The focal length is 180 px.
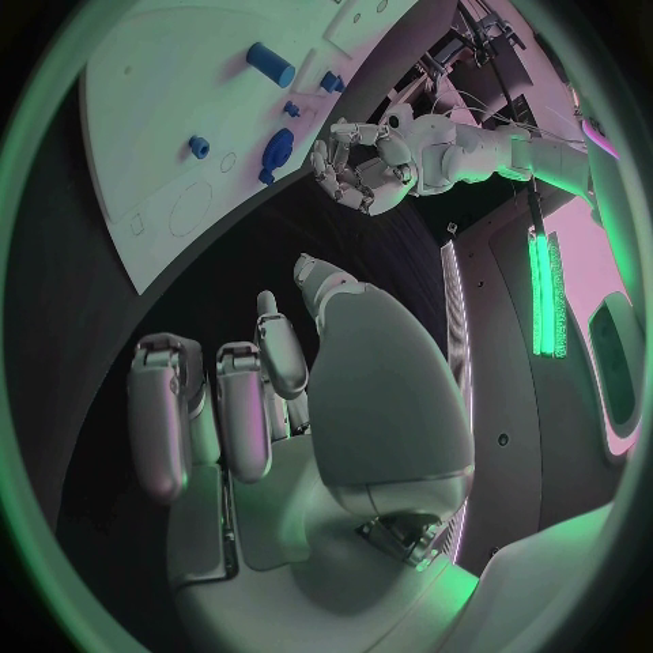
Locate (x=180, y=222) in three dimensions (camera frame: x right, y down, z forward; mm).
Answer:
(-195, -116, 195)

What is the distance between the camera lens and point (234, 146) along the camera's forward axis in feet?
0.623

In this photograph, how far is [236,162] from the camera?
219 millimetres

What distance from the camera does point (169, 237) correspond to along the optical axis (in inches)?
7.55

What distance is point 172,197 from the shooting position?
0.505 feet

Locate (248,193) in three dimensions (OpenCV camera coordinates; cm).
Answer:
(-14.9, -21.7, 32.2)

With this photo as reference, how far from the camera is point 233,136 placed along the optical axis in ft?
0.568

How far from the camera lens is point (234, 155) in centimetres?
20.5

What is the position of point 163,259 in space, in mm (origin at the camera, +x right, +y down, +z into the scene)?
(-232, -79, 205)

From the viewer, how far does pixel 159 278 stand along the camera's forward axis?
220mm

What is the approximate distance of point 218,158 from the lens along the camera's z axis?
0.597 feet

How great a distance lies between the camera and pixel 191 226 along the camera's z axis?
22.5 cm
